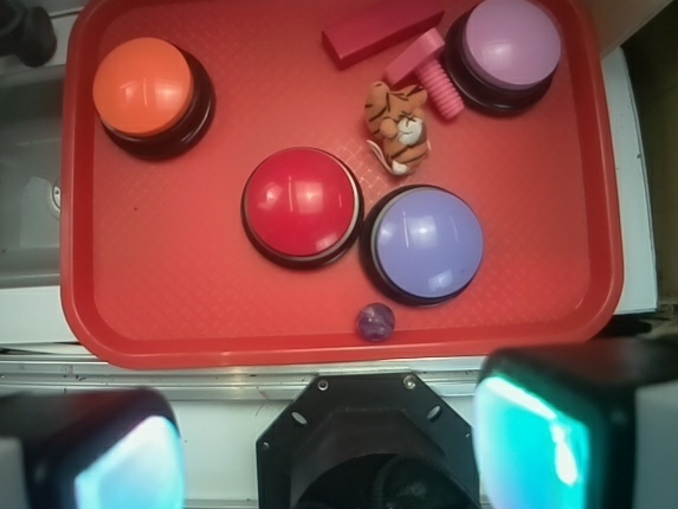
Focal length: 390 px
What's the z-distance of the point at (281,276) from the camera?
11.3 inches

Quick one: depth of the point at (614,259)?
11.2 inches

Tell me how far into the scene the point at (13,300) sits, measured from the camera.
11.0 inches

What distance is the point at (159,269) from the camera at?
11.2 inches

